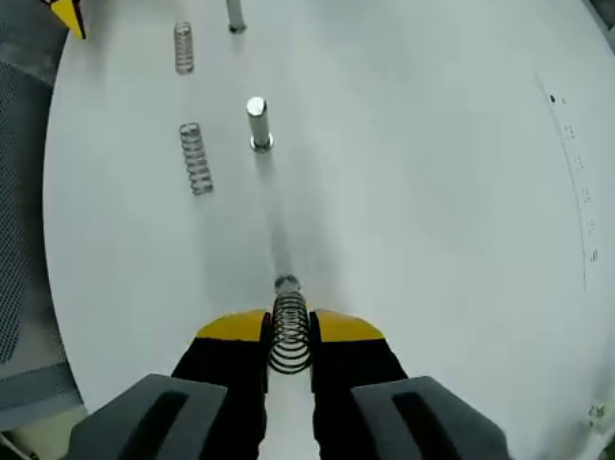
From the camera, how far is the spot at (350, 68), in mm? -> 212
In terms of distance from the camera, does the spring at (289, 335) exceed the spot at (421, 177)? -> No.
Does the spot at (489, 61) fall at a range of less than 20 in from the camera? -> Yes.
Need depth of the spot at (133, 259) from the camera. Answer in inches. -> 7.3
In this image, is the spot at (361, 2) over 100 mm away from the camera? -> Yes.
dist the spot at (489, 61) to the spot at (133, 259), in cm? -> 39.8
